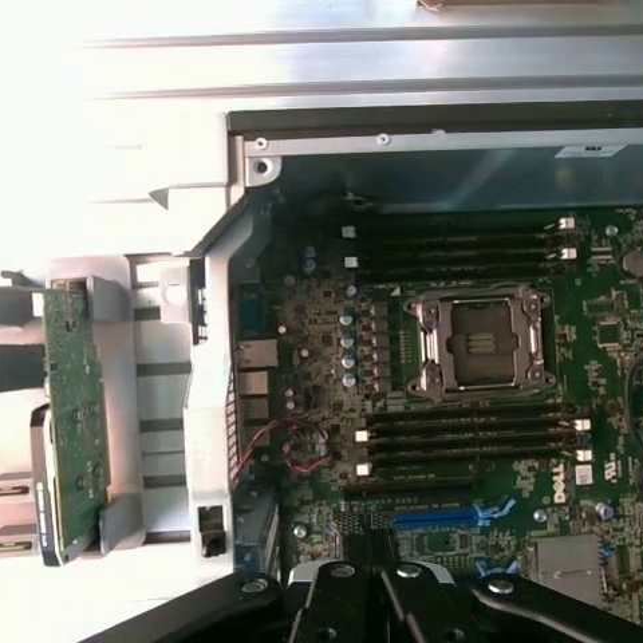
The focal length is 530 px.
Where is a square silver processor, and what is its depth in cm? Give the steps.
Pixel: (481, 335)
Edges: (421, 347), (541, 339)
Size in pixels = √((541 - 421)² + (347 - 339)²) = 120 px
True size ≈ 8.4 cm
Distance = focal length · true size / size in pixels = 530 · 8.4 / 120 = 37.1 cm
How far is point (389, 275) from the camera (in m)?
0.364
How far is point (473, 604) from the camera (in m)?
0.095
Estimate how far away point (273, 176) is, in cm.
21.7
